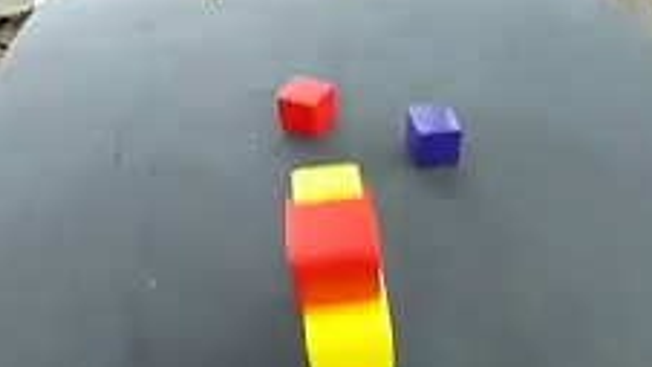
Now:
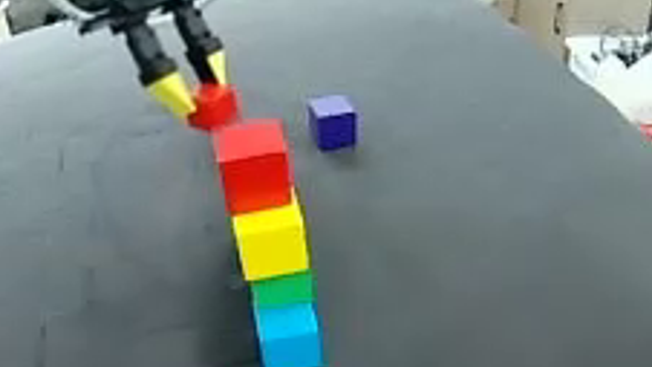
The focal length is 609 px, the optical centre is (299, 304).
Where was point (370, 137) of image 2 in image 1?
[474, 155]
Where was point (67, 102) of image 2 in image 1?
[132, 74]
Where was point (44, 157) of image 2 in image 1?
[101, 143]
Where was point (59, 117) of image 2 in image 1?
[121, 91]
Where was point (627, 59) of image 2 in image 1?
out of view
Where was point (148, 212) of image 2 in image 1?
[212, 231]
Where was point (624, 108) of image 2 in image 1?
out of view
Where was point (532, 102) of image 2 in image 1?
out of view
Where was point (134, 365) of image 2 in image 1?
out of view
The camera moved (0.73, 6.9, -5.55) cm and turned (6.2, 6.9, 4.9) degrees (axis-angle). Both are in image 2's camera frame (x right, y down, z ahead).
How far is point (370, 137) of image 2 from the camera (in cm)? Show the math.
Match in image 1: (474, 155)
Lens distortion: too large to triangulate
Depth ≈ 47.7 cm
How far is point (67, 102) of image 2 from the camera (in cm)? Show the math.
Match in image 1: (132, 74)
Lens distortion: too large to triangulate
Depth ≈ 57.7 cm
